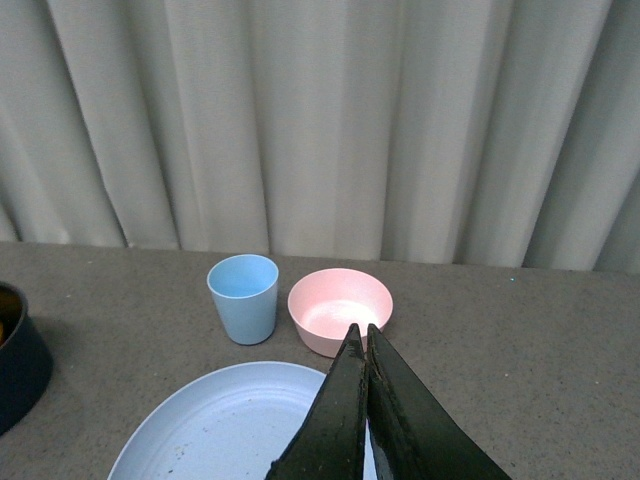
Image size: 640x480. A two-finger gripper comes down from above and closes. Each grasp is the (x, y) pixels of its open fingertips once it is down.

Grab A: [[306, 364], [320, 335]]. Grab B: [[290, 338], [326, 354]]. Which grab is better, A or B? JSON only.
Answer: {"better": "A", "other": "finger_hits_object"}

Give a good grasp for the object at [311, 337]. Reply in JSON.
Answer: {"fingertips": [[306, 372], [322, 330]]}

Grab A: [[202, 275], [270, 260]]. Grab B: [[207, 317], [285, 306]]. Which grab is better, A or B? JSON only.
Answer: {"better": "B", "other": "misses"}

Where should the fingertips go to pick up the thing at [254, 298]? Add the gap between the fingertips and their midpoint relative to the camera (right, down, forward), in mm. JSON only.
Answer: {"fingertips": [[205, 301], [285, 288]], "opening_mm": 90, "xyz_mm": [-85, 57, 453]}

